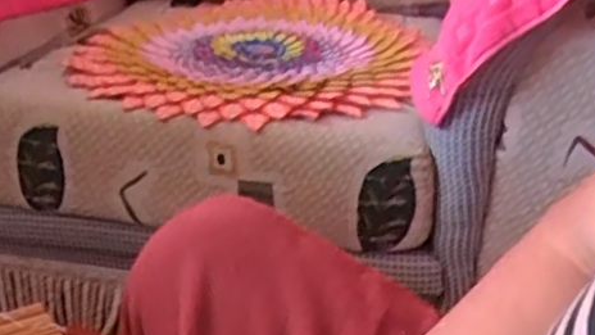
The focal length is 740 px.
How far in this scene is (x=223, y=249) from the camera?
43.4cm

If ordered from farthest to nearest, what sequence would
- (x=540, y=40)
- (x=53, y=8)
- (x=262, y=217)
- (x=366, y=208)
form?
(x=53, y=8) → (x=366, y=208) → (x=540, y=40) → (x=262, y=217)

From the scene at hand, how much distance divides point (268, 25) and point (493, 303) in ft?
2.383

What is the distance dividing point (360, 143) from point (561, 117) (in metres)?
0.181

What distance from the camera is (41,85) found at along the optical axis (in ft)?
2.724

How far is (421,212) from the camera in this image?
725 mm

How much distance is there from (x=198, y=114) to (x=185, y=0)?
0.474 m

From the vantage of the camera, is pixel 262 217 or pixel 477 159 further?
pixel 477 159

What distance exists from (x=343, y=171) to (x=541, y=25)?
0.220 m

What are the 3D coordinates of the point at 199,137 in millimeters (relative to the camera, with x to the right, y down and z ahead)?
(-97, -29, 729)

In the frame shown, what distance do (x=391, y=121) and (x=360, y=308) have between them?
1.167 feet

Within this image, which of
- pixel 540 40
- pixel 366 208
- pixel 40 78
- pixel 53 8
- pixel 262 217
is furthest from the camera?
pixel 53 8

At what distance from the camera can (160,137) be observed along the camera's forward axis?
0.743 m

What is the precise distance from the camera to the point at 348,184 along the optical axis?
714 millimetres

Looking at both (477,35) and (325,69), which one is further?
(325,69)

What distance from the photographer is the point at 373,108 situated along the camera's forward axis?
2.531ft

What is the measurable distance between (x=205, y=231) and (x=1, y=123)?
44.2 centimetres

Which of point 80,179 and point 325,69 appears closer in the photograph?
point 80,179

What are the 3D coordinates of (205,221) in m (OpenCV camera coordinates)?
(-0.056, 0.033, 0.447)

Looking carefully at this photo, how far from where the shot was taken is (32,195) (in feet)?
2.628

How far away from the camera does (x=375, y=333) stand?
16.33 inches

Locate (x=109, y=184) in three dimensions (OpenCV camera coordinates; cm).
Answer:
(-19.6, 1.7, 76.7)

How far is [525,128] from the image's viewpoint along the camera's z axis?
0.674 metres
